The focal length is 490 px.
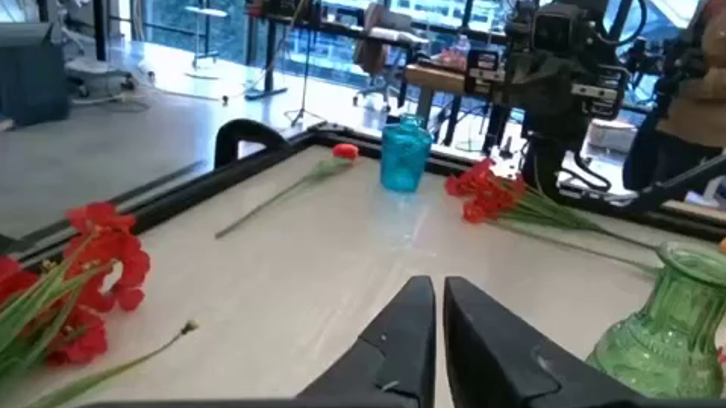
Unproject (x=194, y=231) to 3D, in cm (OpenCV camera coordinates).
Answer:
(-16.2, 2.7, 48.5)

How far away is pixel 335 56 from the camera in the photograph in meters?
4.803

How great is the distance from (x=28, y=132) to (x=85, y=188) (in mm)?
934

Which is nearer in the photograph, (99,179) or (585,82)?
(585,82)

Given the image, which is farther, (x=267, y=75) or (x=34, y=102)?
(x=267, y=75)

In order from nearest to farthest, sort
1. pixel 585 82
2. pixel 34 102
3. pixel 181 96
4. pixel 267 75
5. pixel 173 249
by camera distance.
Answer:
1. pixel 173 249
2. pixel 585 82
3. pixel 34 102
4. pixel 181 96
5. pixel 267 75

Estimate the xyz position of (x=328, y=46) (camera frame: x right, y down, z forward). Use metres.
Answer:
(-0.327, -1.515, 4.789)

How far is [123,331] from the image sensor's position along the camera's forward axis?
0.339 meters

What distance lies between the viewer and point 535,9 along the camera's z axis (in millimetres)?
562

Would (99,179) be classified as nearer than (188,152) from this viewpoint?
Yes

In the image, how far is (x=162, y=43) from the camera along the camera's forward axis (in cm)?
549.3

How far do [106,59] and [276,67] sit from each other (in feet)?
4.977

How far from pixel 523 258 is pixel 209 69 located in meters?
5.205

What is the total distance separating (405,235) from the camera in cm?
54.1

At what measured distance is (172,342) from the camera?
1.096 ft

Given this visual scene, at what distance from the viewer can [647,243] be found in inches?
24.44

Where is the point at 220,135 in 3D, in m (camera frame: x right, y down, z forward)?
(-0.204, -0.098, 0.722)

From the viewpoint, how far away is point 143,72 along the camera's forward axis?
4.744 meters

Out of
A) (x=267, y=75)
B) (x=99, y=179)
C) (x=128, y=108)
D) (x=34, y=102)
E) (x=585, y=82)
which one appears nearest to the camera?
(x=585, y=82)

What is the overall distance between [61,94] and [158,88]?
3.933 ft

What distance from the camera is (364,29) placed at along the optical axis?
4491 mm

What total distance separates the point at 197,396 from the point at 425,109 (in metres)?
1.929

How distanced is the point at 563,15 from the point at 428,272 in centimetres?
32.1
